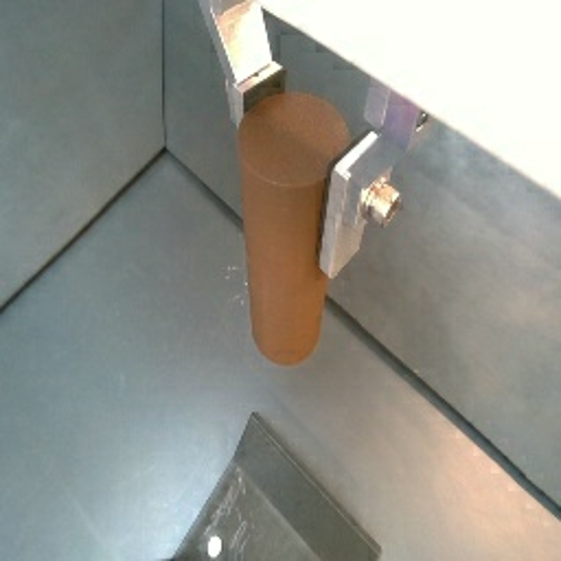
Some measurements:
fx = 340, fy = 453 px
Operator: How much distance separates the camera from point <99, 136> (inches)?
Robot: approximately 14.7 in
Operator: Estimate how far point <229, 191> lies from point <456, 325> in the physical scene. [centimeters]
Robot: approximately 25.2 cm
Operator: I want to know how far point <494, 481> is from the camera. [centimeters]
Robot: approximately 29.6 cm
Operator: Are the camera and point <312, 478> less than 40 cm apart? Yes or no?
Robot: yes
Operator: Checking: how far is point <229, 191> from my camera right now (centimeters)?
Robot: approximately 38.5 cm
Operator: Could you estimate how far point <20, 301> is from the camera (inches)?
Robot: approximately 13.6 in
